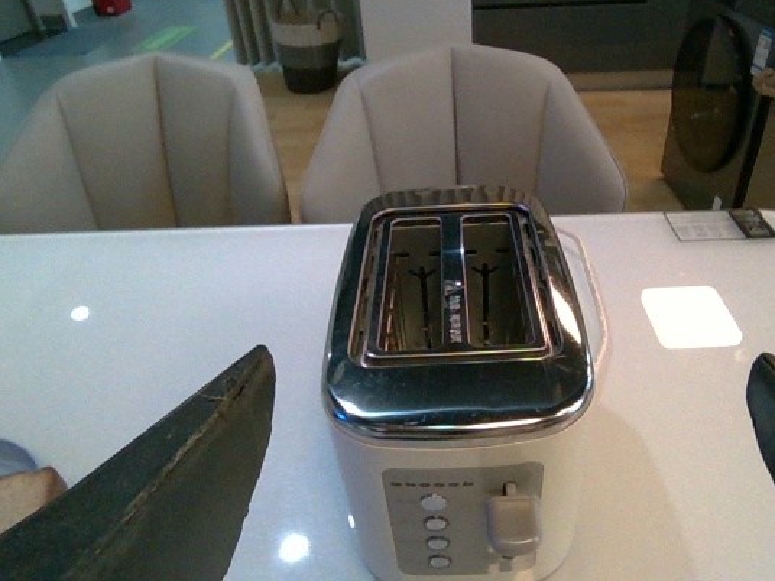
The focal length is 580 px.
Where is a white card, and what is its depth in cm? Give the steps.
Location: (691, 314)
Edges: (648, 317), (733, 317)
Size in pixels = 733 − 648 = 85 px
Actual size ≈ 9.4 cm
Depth = focal length × actual size / size in pixels = 580 × 9.4 / 85 = 64.1 cm
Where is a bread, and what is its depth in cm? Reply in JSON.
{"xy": [22, 487], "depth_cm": 43.1}
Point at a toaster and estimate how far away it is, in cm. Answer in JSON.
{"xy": [454, 363], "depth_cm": 31.0}
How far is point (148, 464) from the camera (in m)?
0.070
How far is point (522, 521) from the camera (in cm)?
28.9
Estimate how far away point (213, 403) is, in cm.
8.2
